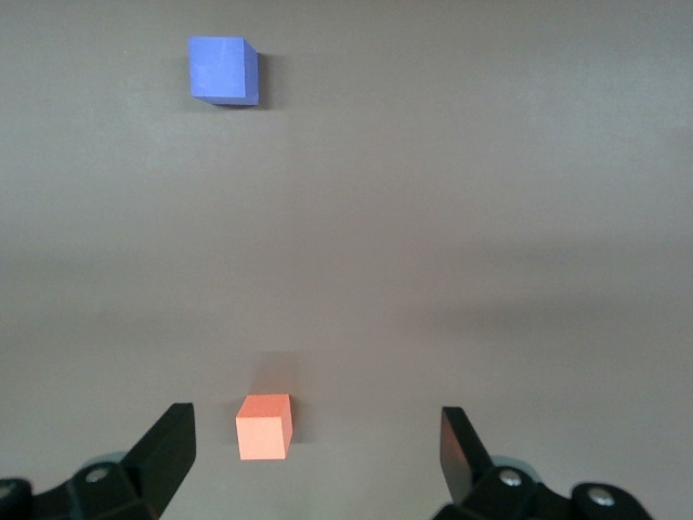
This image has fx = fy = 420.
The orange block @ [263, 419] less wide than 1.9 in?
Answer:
no
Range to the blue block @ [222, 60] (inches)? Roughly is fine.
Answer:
18 in
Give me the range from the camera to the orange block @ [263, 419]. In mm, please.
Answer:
543 mm
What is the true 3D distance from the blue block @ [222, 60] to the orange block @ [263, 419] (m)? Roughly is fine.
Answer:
0.43 m
